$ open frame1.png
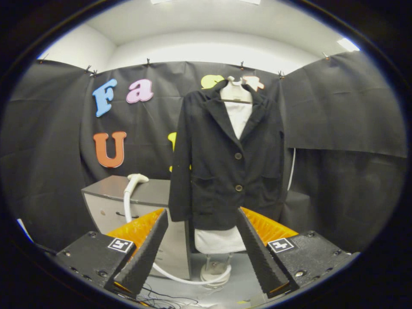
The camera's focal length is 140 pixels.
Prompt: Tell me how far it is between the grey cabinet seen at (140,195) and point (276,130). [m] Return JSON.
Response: {"value_m": 0.628}

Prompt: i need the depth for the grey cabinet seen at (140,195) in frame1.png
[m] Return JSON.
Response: {"value_m": 0.519}

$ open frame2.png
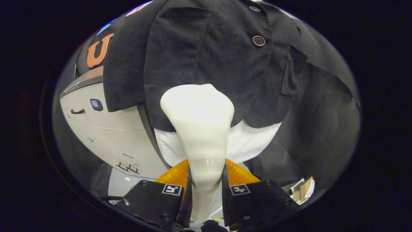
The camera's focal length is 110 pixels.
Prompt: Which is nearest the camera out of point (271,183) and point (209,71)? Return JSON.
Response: {"value": "point (271,183)"}

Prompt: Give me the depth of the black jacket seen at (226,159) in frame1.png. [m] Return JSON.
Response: {"value_m": 0.455}

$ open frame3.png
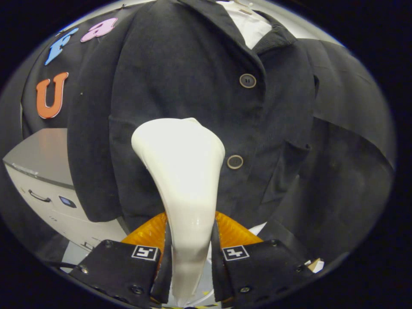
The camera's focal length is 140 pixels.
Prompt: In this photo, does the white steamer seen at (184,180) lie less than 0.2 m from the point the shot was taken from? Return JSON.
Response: {"value": true}

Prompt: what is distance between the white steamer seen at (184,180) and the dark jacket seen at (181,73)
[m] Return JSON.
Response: {"value_m": 0.126}

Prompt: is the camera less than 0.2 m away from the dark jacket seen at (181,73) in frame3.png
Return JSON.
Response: {"value": true}

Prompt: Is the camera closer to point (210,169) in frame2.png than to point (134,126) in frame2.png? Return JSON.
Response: {"value": true}

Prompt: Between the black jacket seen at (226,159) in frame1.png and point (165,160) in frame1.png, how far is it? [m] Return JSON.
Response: {"value_m": 0.555}

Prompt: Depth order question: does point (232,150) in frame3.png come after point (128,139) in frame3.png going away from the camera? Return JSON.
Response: {"value": true}

